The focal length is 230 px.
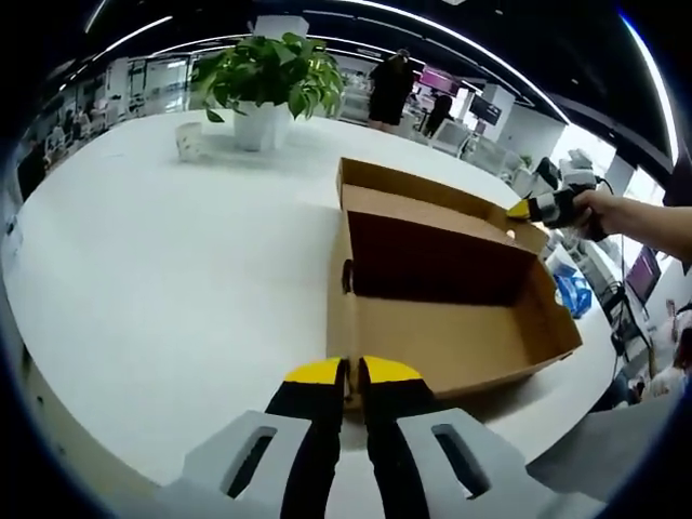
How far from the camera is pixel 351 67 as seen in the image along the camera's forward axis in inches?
181.42

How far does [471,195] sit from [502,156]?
3.00 meters

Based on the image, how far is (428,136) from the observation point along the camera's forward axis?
2319 mm

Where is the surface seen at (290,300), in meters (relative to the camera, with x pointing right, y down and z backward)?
(-0.066, 0.044, -0.227)

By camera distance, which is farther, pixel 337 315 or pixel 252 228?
pixel 252 228

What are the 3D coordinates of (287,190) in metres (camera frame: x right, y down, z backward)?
(-0.117, -0.116, -0.374)

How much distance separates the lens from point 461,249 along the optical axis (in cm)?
22.9

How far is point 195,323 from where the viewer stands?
175 millimetres

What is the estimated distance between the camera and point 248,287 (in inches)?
8.81

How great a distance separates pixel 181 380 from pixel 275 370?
0.09 meters

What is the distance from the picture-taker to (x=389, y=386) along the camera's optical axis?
0.265 feet

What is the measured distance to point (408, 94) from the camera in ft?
7.31

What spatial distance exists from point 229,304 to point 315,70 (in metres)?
0.52

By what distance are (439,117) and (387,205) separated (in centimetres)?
275.8

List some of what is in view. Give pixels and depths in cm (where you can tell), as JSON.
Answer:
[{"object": "potted plant", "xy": [265, 76], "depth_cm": 31.3}, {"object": "small white cup", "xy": [189, 141], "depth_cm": 35.6}, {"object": "brown cardboard shoe box", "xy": [454, 335], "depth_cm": 22.0}, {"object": "blue bag", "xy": [573, 292]}]

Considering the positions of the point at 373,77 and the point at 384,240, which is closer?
the point at 384,240

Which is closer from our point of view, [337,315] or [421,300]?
[337,315]

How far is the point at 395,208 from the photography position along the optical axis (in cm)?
28.6
